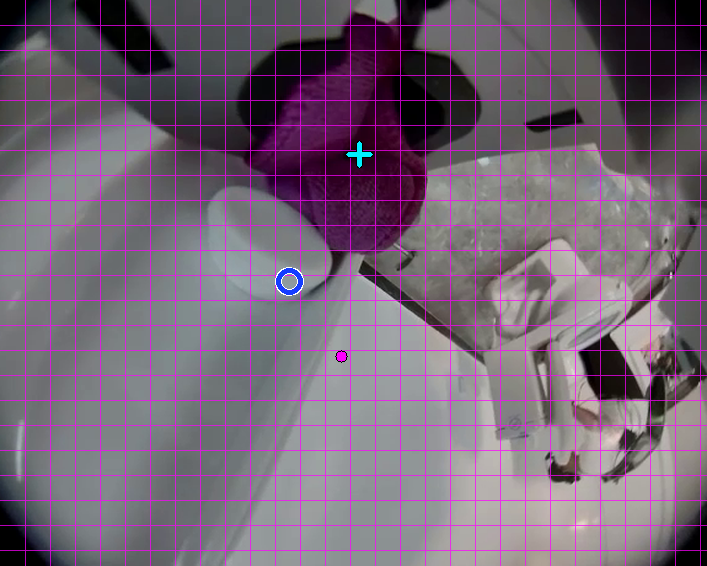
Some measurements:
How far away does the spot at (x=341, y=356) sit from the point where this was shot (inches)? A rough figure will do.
~22 inches
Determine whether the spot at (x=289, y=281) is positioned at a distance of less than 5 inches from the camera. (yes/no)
yes
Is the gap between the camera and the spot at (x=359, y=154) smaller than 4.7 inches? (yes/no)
yes
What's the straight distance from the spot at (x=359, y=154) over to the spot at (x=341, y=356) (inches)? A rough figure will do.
~22 inches
